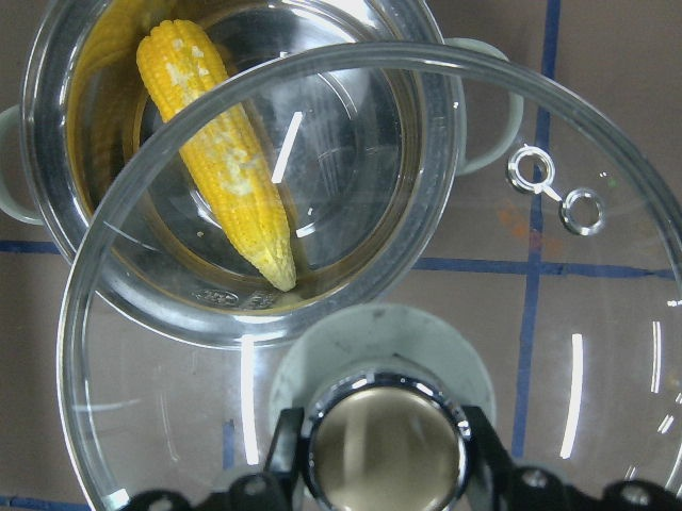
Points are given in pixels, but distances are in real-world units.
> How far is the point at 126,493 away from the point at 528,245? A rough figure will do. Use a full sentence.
From the point at 126,493 to the point at 528,245 it is 0.32 metres.
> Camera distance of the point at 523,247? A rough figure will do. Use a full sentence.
The camera depth at the point at 523,247 is 0.39 metres.
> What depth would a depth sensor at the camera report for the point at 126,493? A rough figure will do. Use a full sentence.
As far as I can tell, the point at 126,493 is 0.19 metres from the camera.
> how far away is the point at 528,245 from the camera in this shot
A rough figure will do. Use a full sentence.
Seen from the camera, the point at 528,245 lies at a depth of 0.39 metres.
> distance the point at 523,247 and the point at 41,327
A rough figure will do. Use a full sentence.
The point at 41,327 lies at a distance from the point at 523,247 of about 0.41 metres.
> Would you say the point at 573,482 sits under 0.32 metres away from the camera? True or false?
False.
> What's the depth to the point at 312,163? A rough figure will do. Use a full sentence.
The camera depth at the point at 312,163 is 0.35 metres.
